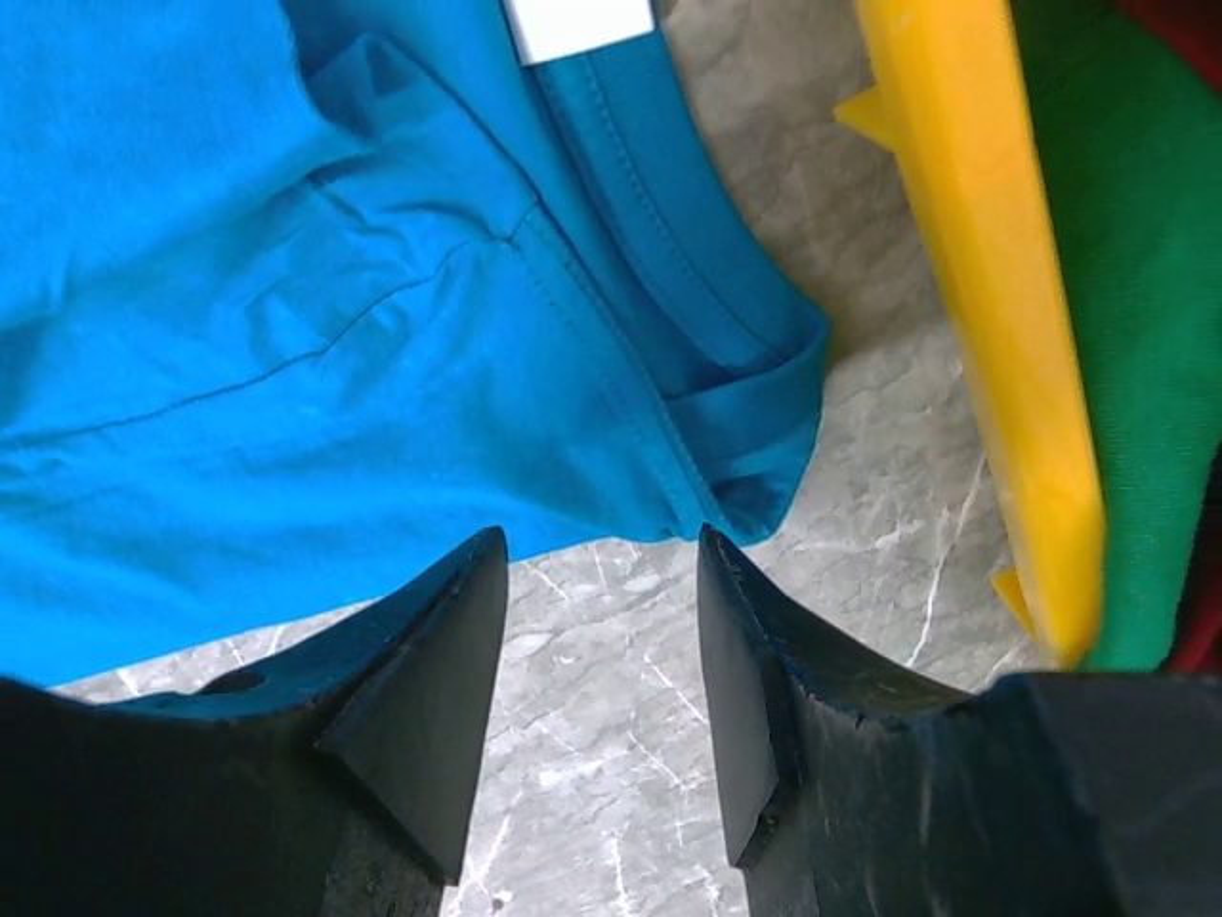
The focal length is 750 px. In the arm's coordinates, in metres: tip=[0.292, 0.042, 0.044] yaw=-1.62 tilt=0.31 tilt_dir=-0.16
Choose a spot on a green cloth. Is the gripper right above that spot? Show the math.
Green cloth: pixel (1127, 287)
Where the gripper would land: (600, 466)
Offset right in the image ~ 0.076 m
Offset up in the image ~ 0.059 m
Image right, in the arm's axes = (cos(yaw), sin(yaw)) = (cos(-1.62), sin(-1.62)) = (-0.049, -0.999)
Image up, in the arm's axes = (-sin(yaw), cos(yaw)) = (0.999, -0.049)
Move = offset right * image right + offset up * image up = 0.076 * (-0.049, -0.999) + 0.059 * (0.999, -0.049) = (0.055, -0.079) m
Goal = tip + move = (0.292, 0.042) + (0.055, -0.079) = (0.347, -0.037) m
Length of the move = sqrt(0.055**2 + (-0.079)**2) = 0.096 m
Lined up (within 0.02 m)? 0.096 >= 0.02, so no
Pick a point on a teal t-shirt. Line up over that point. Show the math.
Teal t-shirt: pixel (287, 306)
Where the gripper would land: (600, 466)
Offset right in the image ~ -0.061 m
Offset up in the image ~ 0.042 m
Image right, in the arm's axes = (cos(yaw), sin(yaw)) = (cos(-1.62), sin(-1.62)) = (-0.049, -0.999)
Image up, in the arm's axes = (-sin(yaw), cos(yaw)) = (0.999, -0.049)
Move = offset right * image right + offset up * image up = -0.061 * (-0.049, -0.999) + 0.042 * (0.999, -0.049) = (0.045, 0.059) m
Goal = tip + move = (0.292, 0.042) + (0.045, 0.059) = (0.337, 0.101) m
Length of the move = sqrt(0.045**2 + 0.059**2) = 0.074 m
Lined up already (within 0.02 m)? 0.074 >= 0.02, so no
